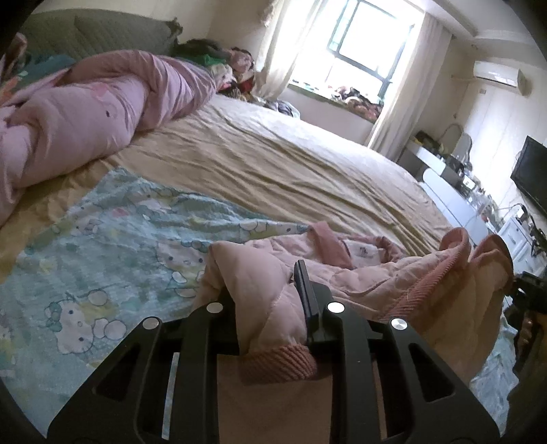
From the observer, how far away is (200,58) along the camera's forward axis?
120.3 centimetres

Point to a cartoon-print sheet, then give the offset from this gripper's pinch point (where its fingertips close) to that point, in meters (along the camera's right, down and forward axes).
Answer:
(113,239), offset (-0.265, 0.001, 0.145)

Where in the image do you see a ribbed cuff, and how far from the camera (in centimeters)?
(280, 362), 6.1 centimeters

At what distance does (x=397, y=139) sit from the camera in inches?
89.67

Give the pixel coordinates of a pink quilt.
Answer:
(85, 109)

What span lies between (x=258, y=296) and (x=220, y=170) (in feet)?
1.589

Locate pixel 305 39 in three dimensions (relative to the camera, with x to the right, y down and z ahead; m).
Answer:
(0.357, -1.981, 1.685)

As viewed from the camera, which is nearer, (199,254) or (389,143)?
(199,254)

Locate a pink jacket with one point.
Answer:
(369, 273)

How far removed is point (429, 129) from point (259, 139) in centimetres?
278.0

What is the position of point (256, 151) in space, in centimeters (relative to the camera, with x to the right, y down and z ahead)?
(-5.7, -22.8, 69.7)

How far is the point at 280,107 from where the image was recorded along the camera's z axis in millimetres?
2057

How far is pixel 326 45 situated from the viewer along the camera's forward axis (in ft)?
7.436

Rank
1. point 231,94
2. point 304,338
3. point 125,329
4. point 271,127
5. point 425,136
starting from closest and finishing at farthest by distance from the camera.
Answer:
1. point 304,338
2. point 125,329
3. point 271,127
4. point 231,94
5. point 425,136

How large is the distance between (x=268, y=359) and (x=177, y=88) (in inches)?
30.72

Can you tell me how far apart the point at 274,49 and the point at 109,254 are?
95.65 inches

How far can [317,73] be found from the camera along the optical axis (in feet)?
8.372

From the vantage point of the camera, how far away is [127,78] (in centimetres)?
39.2

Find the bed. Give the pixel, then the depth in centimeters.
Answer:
(273, 164), 65.9 centimeters

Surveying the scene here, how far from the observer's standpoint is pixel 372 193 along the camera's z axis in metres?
0.744

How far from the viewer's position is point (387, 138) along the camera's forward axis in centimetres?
227.3

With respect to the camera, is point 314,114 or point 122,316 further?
point 314,114
